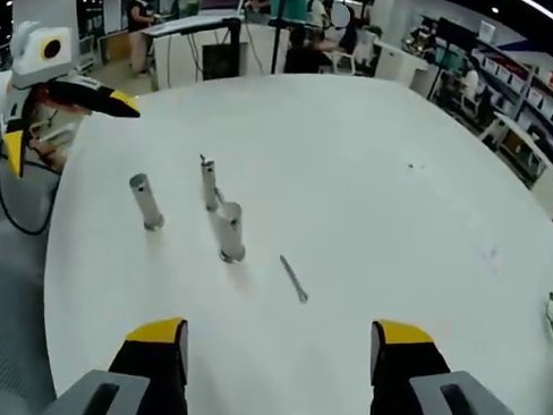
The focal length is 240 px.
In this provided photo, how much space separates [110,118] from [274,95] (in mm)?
385

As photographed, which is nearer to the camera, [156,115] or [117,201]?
[117,201]

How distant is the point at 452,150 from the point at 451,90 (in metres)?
4.560

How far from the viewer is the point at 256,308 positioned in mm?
200

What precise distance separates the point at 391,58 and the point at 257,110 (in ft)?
11.443

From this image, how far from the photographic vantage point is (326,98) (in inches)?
21.82

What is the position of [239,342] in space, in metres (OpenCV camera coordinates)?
(-0.030, 0.114, 0.177)

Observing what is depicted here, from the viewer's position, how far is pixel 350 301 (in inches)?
8.40

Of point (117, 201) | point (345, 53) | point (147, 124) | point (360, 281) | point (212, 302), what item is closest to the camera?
point (212, 302)

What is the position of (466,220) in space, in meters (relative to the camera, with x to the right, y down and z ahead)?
(0.325, 0.018, 0.316)

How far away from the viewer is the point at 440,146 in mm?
486

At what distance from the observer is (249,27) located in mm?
1621

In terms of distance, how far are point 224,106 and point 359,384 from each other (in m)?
0.510

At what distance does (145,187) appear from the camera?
0.669 ft

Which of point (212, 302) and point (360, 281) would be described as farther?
point (360, 281)

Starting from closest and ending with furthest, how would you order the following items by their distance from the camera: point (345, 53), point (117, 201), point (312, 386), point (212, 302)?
point (312, 386) → point (212, 302) → point (117, 201) → point (345, 53)

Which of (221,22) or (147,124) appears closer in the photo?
(147,124)

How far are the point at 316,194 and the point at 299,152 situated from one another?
0.094 meters

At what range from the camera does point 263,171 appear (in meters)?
0.326

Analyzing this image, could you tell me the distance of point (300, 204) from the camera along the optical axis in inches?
11.51

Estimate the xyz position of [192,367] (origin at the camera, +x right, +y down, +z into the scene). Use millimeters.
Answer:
(-68, 131, 156)

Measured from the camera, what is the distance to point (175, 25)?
0.475 meters

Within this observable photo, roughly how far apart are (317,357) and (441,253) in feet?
0.714
